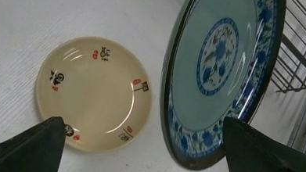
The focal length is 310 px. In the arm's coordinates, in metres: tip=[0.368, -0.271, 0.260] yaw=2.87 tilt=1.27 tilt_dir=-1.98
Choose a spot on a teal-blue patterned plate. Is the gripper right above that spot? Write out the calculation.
Teal-blue patterned plate: pixel (220, 55)
Spot straight below the gripper: (60, 169)
Error right in the image ≈ 0.067 m
Error up in the image ≈ 0.060 m
Image right, in the arm's axes = (cos(yaw), sin(yaw)) = (cos(2.87), sin(2.87)) = (-0.963, 0.268)
Image up, in the arm's axes = (-sin(yaw), cos(yaw)) = (-0.268, -0.963)
Move = error right × image right + error up × image up = 0.067 × (-0.963, 0.268) + 0.060 × (-0.268, -0.963) = (-0.081, -0.040) m
Target = tip + move = (0.368, -0.271) + (-0.081, -0.040) = (0.287, -0.311) m
Length of the move = √((-0.081)² + (-0.040)²) = 0.090 m
Lined up (within 0.02 m)? 0.090 ≥ 0.02, so no
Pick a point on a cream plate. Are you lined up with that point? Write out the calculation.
Cream plate: pixel (93, 93)
Spot straight below the gripper: (60, 169)
Error right in the image ≈ 0.032 m
Error up in the image ≈ 0.097 m
Image right, in the arm's axes = (cos(yaw), sin(yaw)) = (cos(2.87), sin(2.87)) = (-0.963, 0.268)
Image up, in the arm's axes = (-sin(yaw), cos(yaw)) = (-0.268, -0.963)
Move = error right × image right + error up × image up = 0.032 × (-0.963, 0.268) + 0.097 × (-0.268, -0.963) = (-0.057, -0.085) m
Target = tip + move = (0.368, -0.271) + (-0.057, -0.085) = (0.311, -0.356) m
Length of the move = √((-0.057)² + (-0.085)²) = 0.102 m
Lined up (within 0.02 m)? 0.102 ≥ 0.02, so no
